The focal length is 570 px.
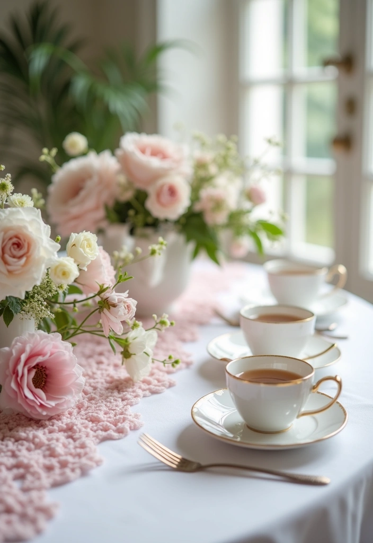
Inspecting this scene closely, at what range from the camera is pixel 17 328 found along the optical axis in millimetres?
891

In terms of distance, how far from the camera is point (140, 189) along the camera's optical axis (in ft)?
4.13

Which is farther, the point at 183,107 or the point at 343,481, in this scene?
the point at 183,107

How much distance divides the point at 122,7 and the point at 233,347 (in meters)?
2.18

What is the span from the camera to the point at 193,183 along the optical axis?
136cm

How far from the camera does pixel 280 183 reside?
2641mm

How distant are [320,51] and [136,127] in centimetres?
92

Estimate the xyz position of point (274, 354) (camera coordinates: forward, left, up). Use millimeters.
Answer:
(946, -145, -137)

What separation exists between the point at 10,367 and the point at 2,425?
0.27 ft

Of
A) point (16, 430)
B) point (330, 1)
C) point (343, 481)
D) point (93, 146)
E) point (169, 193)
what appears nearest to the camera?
point (343, 481)

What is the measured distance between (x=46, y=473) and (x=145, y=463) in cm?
12

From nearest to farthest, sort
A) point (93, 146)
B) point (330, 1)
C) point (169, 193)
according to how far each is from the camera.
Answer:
point (169, 193) → point (330, 1) → point (93, 146)

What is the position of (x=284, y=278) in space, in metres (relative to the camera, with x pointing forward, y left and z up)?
(1.23, -0.21, -0.01)

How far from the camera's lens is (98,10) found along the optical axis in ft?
9.57

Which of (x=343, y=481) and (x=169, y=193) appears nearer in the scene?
(x=343, y=481)

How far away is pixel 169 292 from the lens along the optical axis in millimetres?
1311

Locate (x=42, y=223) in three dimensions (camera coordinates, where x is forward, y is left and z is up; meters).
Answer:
(0.75, 0.19, 0.06)

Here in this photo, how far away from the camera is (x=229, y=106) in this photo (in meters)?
2.65

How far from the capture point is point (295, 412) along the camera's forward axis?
0.73m

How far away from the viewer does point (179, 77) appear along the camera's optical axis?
2549mm

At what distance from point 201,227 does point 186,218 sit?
0.04 metres

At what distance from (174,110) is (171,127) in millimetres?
73

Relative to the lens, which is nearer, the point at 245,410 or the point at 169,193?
the point at 245,410
